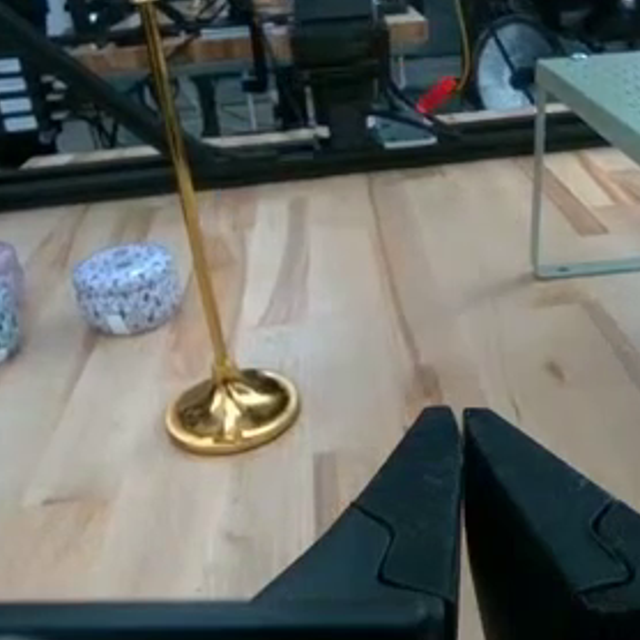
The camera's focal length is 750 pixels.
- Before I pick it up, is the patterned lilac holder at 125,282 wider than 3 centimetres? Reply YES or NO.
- YES
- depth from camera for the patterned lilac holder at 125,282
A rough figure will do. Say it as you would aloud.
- Forty-four centimetres
